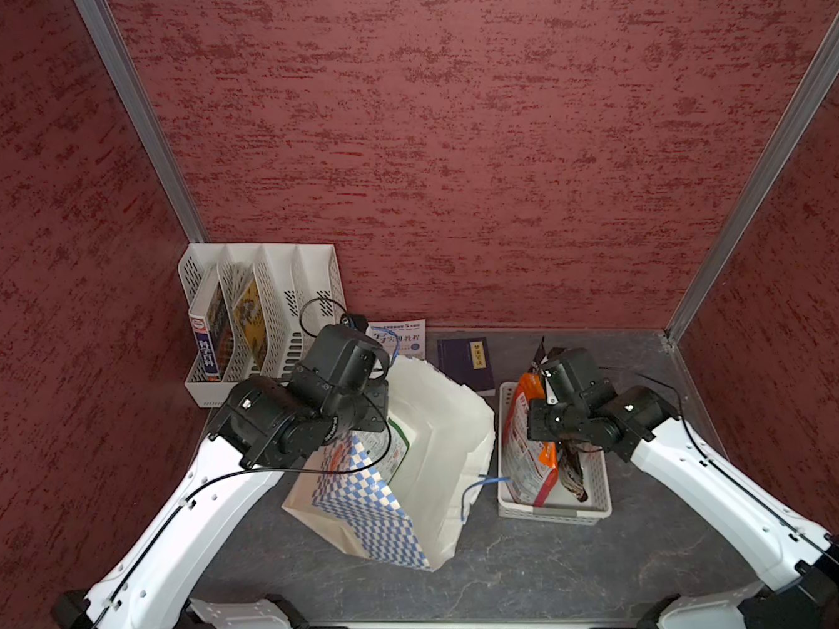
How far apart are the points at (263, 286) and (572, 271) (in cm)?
73.6
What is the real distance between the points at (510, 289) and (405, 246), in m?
0.293
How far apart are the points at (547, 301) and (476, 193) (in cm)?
37.1
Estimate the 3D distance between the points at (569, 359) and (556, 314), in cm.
68.4
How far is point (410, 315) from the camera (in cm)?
124.5
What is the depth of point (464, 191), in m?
0.955
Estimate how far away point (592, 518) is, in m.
0.865
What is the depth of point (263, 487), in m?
0.412
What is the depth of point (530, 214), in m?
0.996
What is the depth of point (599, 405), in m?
0.580
